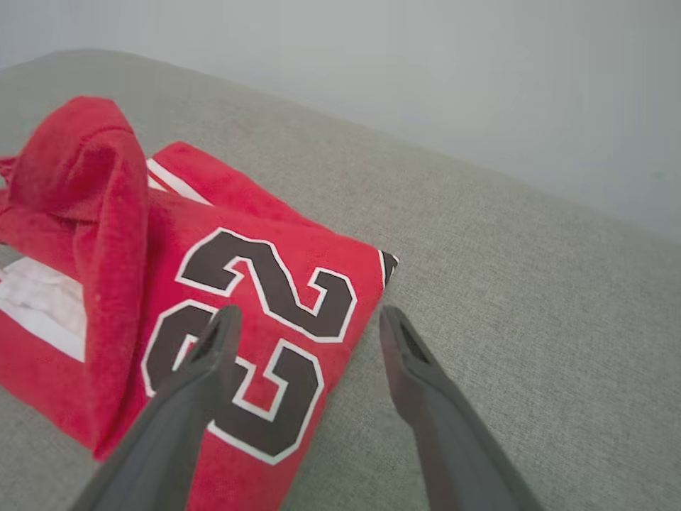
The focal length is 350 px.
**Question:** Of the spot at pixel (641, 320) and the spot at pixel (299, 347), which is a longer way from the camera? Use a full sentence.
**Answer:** Looking at the spot at pixel (641, 320) and the spot at pixel (299, 347), the one further back is the spot at pixel (641, 320).

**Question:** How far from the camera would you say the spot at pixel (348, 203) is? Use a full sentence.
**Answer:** The spot at pixel (348, 203) lies at roughly 26.3 cm from the camera.

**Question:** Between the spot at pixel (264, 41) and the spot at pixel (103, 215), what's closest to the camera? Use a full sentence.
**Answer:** Of the spot at pixel (264, 41) and the spot at pixel (103, 215), the camera is closer to the spot at pixel (103, 215).

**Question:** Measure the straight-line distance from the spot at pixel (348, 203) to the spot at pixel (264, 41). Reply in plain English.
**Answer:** Straight-line distance, the spot at pixel (348, 203) to the spot at pixel (264, 41): 49.9 cm.

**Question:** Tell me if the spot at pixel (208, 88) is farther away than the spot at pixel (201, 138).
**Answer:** yes

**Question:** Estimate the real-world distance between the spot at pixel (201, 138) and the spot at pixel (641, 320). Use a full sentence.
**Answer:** A straight line from the spot at pixel (201, 138) to the spot at pixel (641, 320) would be 34.8 cm long.

